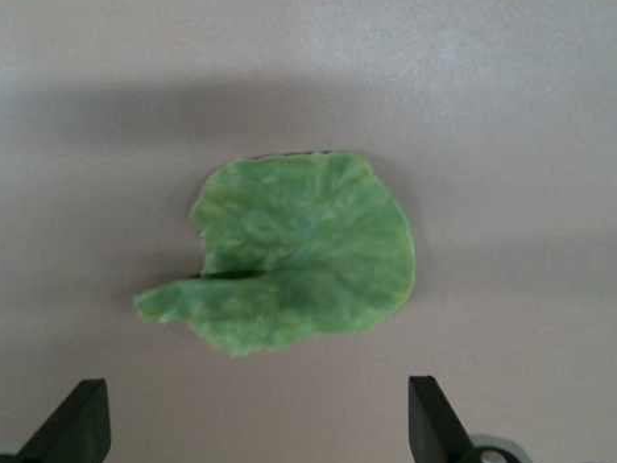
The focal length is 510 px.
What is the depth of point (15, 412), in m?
0.302
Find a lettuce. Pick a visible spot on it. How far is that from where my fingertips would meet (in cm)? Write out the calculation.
Where the fingertips would meet: pixel (259, 384), depth ≈ 16.4 cm
Lettuce: pixel (294, 252), depth ≈ 27.0 cm
Ahead = object depth - fingertip depth = 27.0 - 16.4 = 10.6 cm
Right of the fingertips ≈ 1.2 cm
Down from the fingertips ≈ -3.1 cm
Distance = √(ahead² + right² + down²) = √(10.6² + 1.2² + (-3.1)²) = 11.1 cm
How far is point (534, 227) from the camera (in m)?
0.264
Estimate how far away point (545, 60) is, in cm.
24.5
